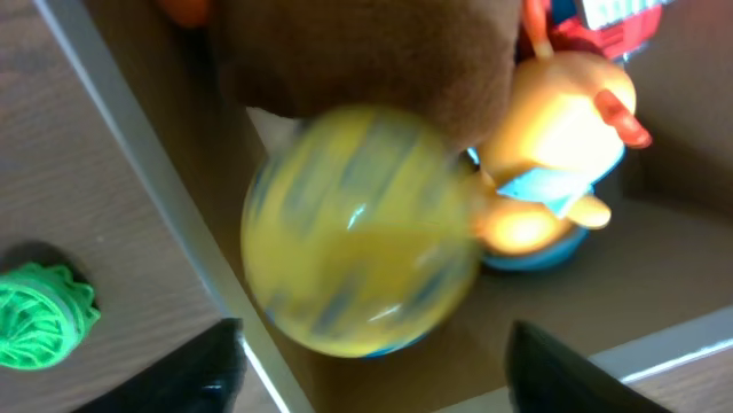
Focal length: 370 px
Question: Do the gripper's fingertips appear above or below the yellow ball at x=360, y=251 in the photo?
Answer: In the photo, the gripper's fingertips are below the yellow ball at x=360, y=251.

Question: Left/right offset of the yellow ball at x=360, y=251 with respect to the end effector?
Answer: It's 0.1 cm to the left.

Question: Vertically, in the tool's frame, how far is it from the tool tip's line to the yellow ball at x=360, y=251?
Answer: Should be 2.3 cm up.

